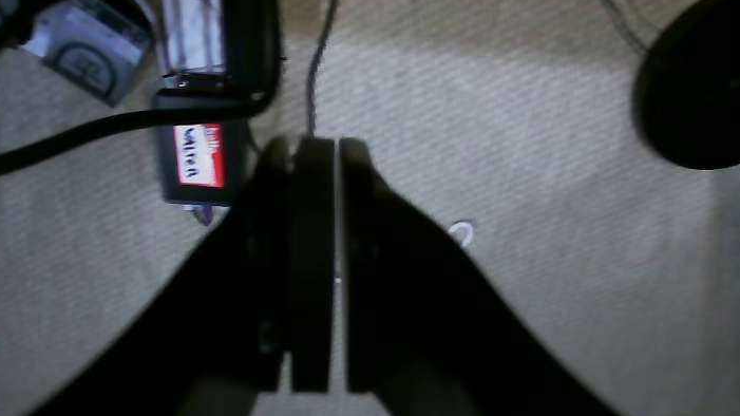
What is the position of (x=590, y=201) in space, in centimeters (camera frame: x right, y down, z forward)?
(28.0, -0.7, 76.5)

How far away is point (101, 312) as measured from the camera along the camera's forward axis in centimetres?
79.0

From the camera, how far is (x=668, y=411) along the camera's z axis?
97.9 centimetres

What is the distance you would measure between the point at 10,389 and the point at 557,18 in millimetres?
928

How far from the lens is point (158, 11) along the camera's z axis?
59.5 centimetres

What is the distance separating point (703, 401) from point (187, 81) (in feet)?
3.084

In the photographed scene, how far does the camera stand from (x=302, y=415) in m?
0.919

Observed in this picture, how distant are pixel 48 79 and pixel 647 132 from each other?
696mm

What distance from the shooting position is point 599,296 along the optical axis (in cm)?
84.6

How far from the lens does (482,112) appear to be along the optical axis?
0.692 m

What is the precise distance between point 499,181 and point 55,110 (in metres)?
0.538

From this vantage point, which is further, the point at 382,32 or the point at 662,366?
the point at 662,366

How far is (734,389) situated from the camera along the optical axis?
0.964 m

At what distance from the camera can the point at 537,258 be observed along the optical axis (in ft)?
2.634

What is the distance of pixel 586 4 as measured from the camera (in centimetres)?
64.2

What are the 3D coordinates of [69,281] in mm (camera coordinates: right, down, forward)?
(-414, 101, 761)

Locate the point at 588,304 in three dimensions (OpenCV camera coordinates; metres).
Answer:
(0.311, 0.140, 0.851)

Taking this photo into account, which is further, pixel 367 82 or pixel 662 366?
pixel 662 366

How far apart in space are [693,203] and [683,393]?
0.366 m

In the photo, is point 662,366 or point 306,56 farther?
point 662,366

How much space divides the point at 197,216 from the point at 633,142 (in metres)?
0.539
